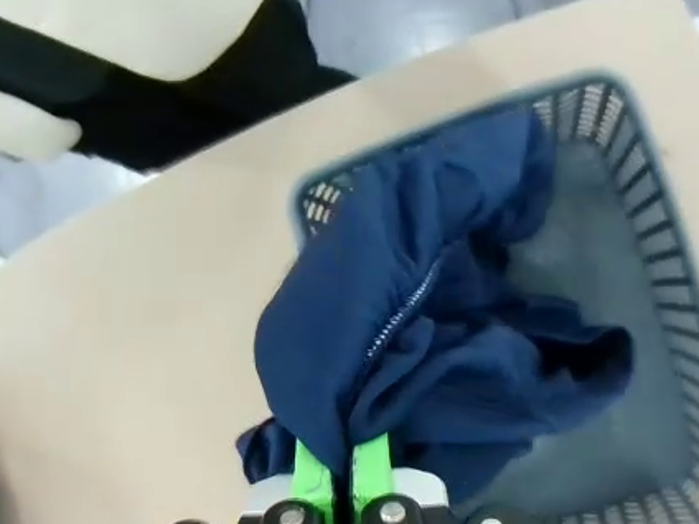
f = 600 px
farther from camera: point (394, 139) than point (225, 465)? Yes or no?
no
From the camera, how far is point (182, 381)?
I'd say 54.0 cm.
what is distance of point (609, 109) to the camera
Close to 35.7 cm.
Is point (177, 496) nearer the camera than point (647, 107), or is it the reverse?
Point (647, 107) is closer to the camera.
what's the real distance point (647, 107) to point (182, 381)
They're about 46.9 cm apart.
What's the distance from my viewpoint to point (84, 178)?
170.9 cm.
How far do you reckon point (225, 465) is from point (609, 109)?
Looks like 43.4 cm.
